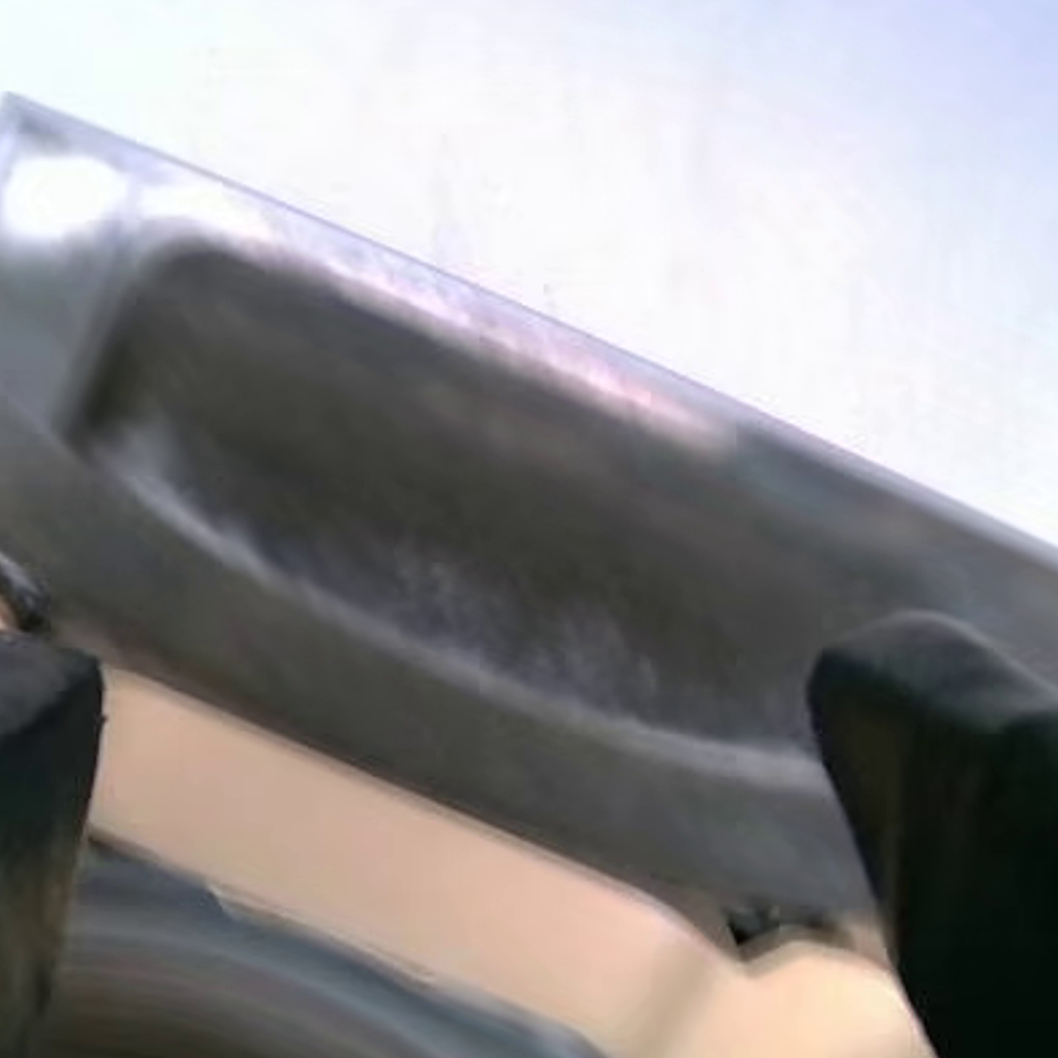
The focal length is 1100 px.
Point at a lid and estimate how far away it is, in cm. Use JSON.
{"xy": [526, 577], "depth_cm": 38.5}
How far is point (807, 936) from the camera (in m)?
0.385
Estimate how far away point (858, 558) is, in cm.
37.4
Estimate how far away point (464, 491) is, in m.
0.383
